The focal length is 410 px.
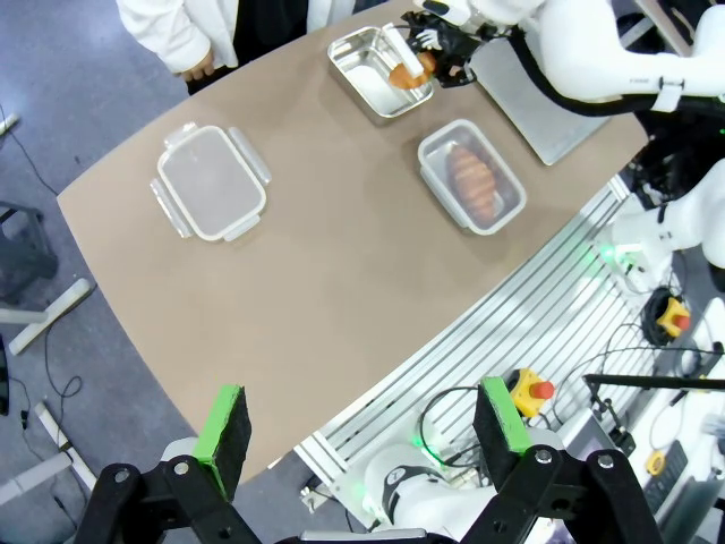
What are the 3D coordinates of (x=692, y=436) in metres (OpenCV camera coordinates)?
(0.986, 0.474, 0.871)

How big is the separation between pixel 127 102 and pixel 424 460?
1.814 meters

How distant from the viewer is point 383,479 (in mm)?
656

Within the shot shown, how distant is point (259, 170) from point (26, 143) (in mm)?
1670

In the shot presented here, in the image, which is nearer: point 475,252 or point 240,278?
point 240,278

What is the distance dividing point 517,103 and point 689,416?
999 mm

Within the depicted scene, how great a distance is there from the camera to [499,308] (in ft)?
2.795

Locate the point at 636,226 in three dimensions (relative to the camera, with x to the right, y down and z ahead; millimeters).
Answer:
(667, -127, 841)

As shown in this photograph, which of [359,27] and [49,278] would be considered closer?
[359,27]

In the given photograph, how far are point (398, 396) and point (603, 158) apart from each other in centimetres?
69.3

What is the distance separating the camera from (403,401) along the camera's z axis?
2.592 ft

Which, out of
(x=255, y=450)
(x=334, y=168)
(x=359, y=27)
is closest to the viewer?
(x=255, y=450)

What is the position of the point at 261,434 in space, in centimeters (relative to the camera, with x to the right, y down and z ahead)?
(-16.0, 24.7, 60.5)

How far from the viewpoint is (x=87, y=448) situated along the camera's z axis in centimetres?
130.0

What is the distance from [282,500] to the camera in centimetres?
138.6

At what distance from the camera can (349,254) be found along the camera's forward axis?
665 millimetres

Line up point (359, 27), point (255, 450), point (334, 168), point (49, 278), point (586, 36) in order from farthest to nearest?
point (49, 278)
point (359, 27)
point (334, 168)
point (255, 450)
point (586, 36)

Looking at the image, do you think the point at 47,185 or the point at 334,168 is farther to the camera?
the point at 47,185

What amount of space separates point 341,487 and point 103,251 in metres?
0.622

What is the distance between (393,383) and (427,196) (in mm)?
365

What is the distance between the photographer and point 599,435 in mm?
794

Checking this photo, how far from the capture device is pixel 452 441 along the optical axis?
79.1 centimetres

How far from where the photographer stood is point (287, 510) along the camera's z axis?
1.383 meters
